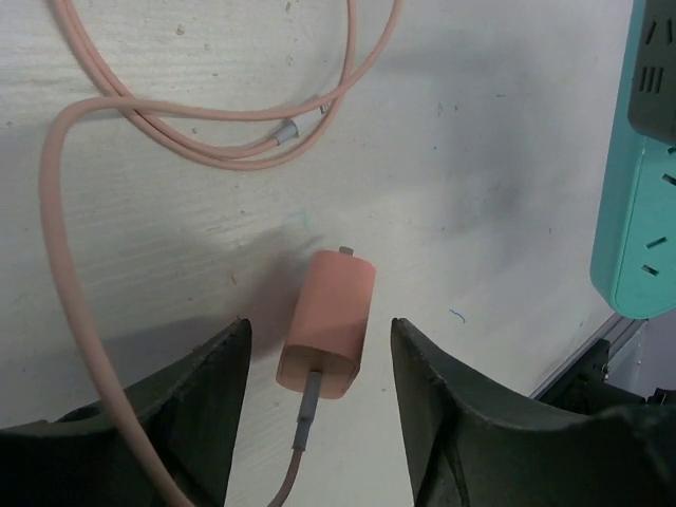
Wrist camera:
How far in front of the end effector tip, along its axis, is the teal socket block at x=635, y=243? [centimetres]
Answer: 4.4
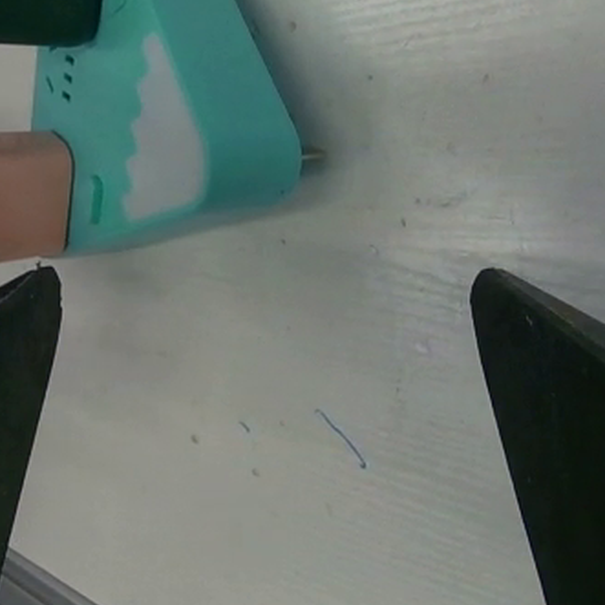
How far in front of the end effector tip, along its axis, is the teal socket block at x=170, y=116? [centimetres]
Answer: 5.6
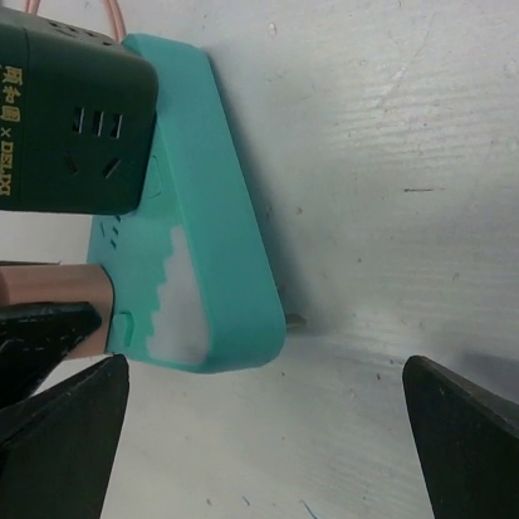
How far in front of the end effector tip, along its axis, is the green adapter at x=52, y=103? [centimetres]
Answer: 6.1
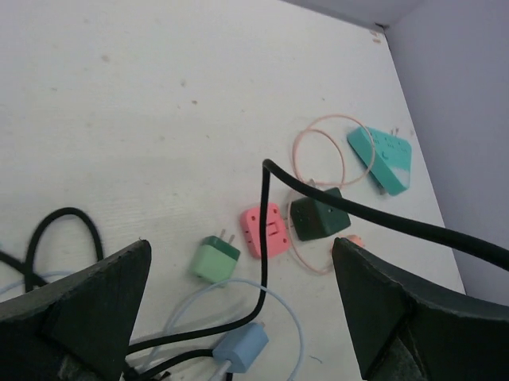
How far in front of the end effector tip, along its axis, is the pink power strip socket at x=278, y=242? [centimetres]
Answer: 13.4
